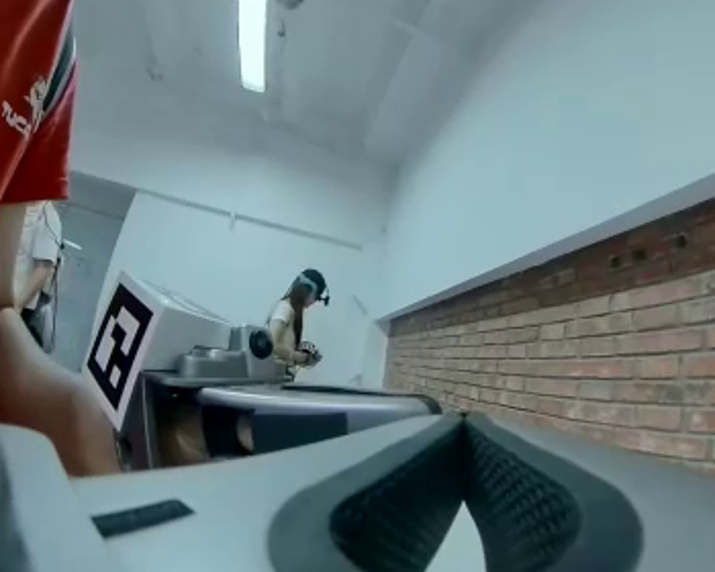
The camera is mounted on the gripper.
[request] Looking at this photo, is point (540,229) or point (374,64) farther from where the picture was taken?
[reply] point (374,64)
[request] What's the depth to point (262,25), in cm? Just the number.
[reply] 179
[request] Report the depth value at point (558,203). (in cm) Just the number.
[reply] 75
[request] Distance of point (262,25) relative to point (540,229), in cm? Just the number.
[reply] 226
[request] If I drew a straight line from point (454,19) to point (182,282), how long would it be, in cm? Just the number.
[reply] 309
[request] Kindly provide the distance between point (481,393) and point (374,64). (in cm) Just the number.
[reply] 262
